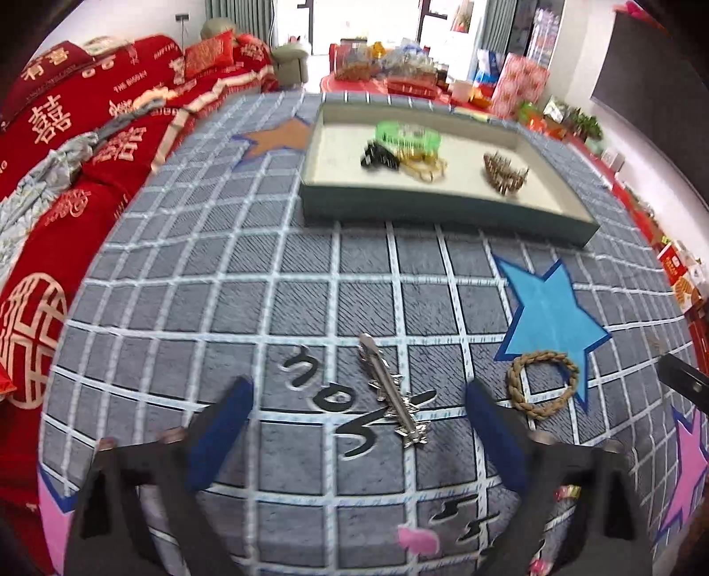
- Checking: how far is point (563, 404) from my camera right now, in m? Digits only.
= 0.133
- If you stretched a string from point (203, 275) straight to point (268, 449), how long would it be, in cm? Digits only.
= 12.4
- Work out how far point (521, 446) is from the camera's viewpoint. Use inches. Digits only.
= 2.6
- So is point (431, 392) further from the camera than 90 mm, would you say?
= Yes.
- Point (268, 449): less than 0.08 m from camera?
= No.
